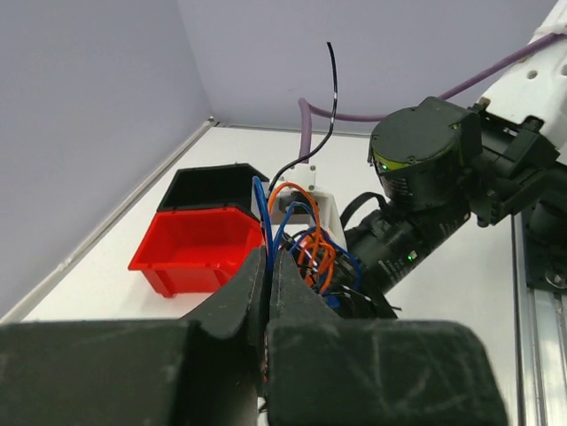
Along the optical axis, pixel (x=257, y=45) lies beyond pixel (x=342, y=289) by 0.56 m.
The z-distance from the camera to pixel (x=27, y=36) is 0.54 m.
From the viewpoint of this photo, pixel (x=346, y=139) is 0.79 m away.
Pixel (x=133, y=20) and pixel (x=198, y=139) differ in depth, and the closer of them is pixel (x=133, y=20).
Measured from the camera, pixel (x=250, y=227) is 0.57 m away.
